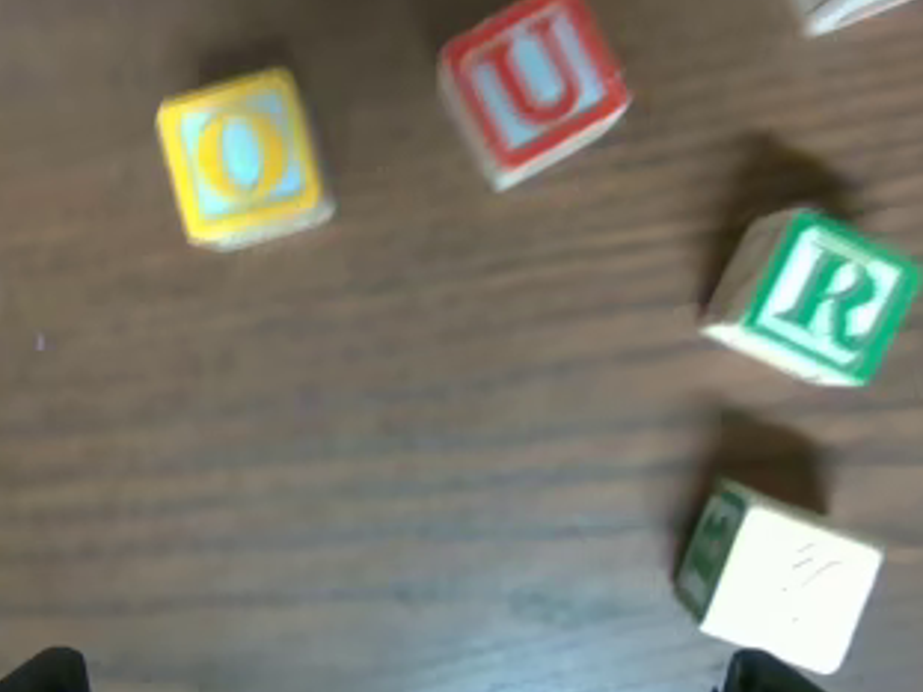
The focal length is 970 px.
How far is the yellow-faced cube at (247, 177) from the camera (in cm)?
20.0
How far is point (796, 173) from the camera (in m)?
0.23
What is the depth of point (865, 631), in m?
0.23
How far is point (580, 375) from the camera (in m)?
0.23
